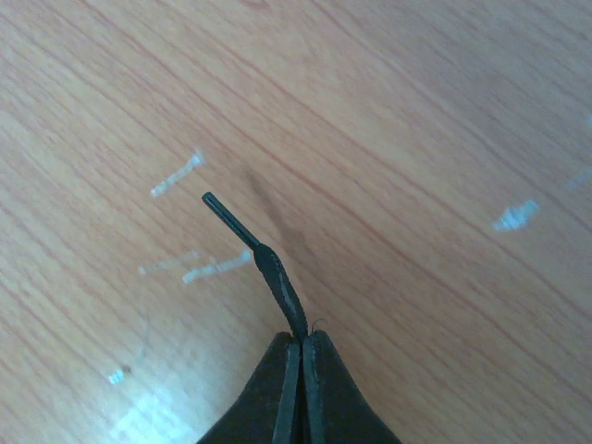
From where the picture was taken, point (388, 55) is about 10.8 cm away.
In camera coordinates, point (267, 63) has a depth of 11.0 cm.
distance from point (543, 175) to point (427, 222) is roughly 3.6 cm
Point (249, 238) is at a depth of 10.1 cm.
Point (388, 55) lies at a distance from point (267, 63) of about 3.7 cm.
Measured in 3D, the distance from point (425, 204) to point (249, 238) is 5.0 cm.
